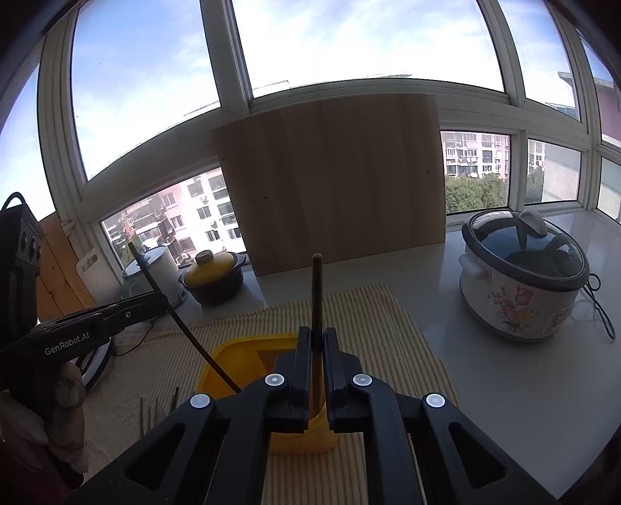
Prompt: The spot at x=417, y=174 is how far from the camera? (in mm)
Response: 524mm

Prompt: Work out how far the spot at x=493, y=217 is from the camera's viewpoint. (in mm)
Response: 372mm

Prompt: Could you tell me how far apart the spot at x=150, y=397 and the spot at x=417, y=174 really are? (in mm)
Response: 788mm

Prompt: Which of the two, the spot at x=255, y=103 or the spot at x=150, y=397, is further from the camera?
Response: the spot at x=255, y=103

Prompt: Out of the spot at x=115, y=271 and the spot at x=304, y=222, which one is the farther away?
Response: the spot at x=115, y=271

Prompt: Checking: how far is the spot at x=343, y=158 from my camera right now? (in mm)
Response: 509mm

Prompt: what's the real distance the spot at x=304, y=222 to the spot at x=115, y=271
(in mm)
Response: 775mm

